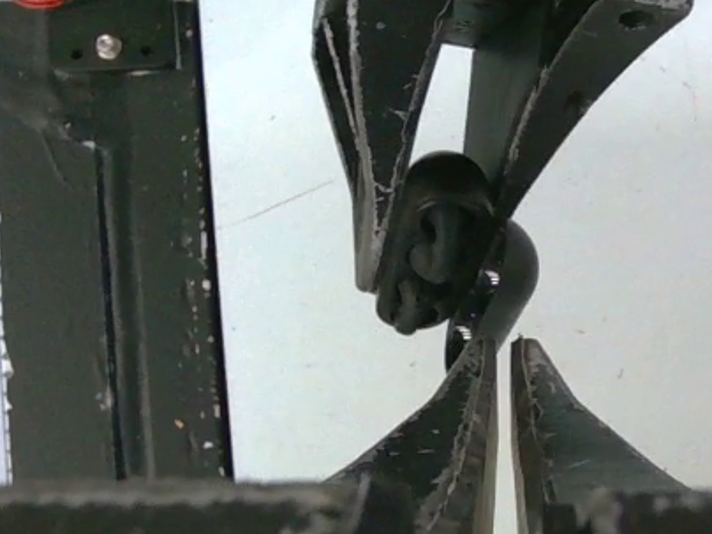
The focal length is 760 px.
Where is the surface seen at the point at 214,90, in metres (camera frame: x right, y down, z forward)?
(-0.084, -0.109, 0.492)

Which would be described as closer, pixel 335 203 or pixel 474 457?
pixel 474 457

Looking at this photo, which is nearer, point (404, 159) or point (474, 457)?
point (474, 457)

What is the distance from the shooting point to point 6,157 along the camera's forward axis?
0.50 meters

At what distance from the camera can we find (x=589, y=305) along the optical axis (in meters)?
0.47

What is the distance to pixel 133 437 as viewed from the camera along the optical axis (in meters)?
0.48

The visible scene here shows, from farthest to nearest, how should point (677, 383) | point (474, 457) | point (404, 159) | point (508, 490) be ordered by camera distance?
point (677, 383)
point (404, 159)
point (508, 490)
point (474, 457)

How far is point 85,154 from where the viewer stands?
492 millimetres

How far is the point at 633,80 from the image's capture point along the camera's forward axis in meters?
0.47

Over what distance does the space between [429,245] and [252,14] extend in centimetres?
33.5

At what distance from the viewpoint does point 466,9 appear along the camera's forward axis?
189mm

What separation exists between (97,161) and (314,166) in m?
0.13

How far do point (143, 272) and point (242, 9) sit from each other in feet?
0.57

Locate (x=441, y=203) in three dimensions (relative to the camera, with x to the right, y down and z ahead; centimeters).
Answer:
(2.3, -1.6, 19.7)

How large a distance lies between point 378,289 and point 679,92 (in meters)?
0.34

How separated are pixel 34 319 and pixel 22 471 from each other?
8.8 cm

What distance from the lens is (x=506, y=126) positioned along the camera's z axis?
19.3cm

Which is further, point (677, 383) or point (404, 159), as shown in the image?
point (677, 383)

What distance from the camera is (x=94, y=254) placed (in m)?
0.49

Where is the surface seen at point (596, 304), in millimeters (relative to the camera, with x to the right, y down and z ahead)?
(153, 24, 464)

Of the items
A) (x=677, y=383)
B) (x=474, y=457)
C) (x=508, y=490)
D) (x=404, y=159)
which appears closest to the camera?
(x=474, y=457)

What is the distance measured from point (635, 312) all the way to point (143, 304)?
302 mm

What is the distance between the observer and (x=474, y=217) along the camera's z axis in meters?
0.20
